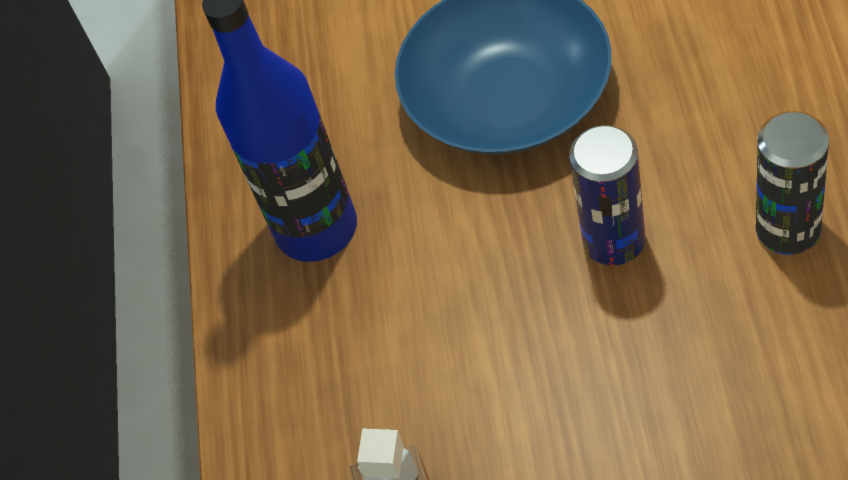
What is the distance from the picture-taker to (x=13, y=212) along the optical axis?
176.7cm

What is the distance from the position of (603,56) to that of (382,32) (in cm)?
22.8

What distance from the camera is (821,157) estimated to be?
3.853 feet

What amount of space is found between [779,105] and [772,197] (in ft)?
0.568

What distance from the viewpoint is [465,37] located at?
1.443 meters

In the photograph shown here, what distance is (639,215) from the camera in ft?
4.132

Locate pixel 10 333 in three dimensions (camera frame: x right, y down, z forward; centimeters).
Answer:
(-44.6, 10.1, 167.8)

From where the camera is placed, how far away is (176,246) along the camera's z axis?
2.144 metres

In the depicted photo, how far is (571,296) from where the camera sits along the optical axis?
50.99 inches

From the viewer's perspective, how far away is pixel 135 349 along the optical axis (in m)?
2.065

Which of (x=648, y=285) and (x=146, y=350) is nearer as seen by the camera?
(x=648, y=285)

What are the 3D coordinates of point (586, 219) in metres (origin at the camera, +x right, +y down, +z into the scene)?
(0.131, -0.017, 1.255)

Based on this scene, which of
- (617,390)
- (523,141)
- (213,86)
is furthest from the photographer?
(213,86)

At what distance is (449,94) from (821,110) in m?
0.331

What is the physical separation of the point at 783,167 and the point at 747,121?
0.191 metres

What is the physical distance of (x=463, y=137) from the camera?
4.544ft

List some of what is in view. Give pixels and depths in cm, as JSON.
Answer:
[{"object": "can", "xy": [791, 181], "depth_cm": 118.8}, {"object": "bottle", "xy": [279, 140], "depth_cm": 121.0}]

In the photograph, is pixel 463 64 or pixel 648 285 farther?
pixel 463 64
